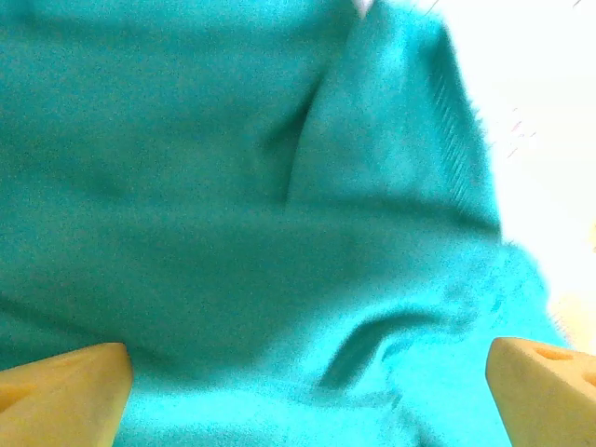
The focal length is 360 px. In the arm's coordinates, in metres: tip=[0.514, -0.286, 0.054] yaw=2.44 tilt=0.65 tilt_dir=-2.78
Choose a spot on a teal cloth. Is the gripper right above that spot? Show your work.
Teal cloth: at (247, 195)
Where the gripper would land: (273, 333)
Gap right in the picture ≈ -0.009 m
Gap up in the picture ≈ 0.048 m
Picture right, in the arm's axes = (cos(yaw), sin(yaw)) = (cos(2.44), sin(2.44)) = (-0.764, 0.645)
Picture up, in the arm's axes = (-sin(yaw), cos(yaw)) = (-0.645, -0.764)
Move = gap right × picture right + gap up × picture up = -0.009 × (-0.764, 0.645) + 0.048 × (-0.645, -0.764) = (-0.024, -0.042) m
Target = tip + move = (0.514, -0.286) + (-0.024, -0.042) = (0.490, -0.328) m
Distance to move = √((-0.024)² + (-0.042)²) = 0.048 m
Lined up (within 0.02 m)? 0.048 ≥ 0.02, so no
